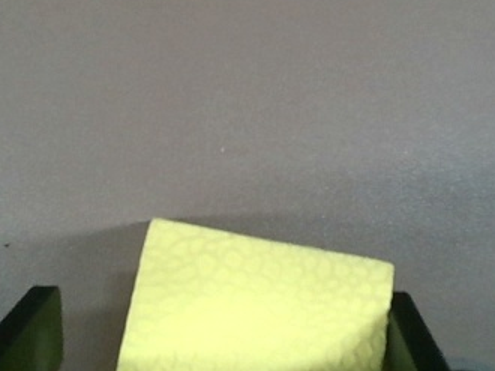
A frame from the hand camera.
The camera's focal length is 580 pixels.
The distance separating the yellow block at x=252, y=340 from the fingertips is 3.9 centimetres.
